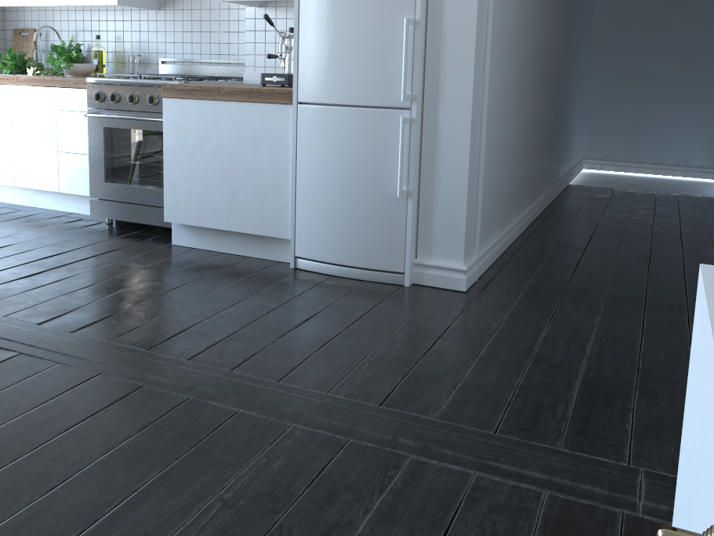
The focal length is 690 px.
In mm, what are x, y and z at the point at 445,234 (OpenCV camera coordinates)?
(404, -155, 3156)

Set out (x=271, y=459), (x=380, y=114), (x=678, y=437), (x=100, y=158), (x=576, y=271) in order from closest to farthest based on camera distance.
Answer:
(x=271, y=459) < (x=678, y=437) < (x=380, y=114) < (x=576, y=271) < (x=100, y=158)

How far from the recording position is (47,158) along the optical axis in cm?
442

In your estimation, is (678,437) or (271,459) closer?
(271,459)

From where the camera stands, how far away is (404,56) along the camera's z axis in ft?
9.54

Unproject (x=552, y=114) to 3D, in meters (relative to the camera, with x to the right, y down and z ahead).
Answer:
(1.49, -1.16, 5.12)

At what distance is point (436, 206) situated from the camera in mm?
3143

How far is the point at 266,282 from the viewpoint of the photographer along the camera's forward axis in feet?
10.5

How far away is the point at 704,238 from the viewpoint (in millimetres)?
4359

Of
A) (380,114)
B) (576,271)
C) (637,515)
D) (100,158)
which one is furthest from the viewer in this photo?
(100,158)

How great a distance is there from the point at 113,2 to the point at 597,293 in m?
3.25

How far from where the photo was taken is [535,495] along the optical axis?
5.60 ft

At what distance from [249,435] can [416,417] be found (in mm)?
472

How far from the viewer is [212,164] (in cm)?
351

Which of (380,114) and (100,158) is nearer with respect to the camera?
(380,114)

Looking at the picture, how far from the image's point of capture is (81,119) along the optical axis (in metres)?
4.23

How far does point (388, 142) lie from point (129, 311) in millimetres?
1305

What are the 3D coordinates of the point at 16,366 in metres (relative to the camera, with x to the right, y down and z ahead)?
(-1.10, 0.31, 2.30)

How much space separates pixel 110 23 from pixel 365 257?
2.73 metres

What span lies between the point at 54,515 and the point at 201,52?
3.38 m

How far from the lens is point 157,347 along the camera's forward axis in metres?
2.48

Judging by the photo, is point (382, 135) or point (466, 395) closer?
point (466, 395)

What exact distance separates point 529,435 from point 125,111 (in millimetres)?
2957
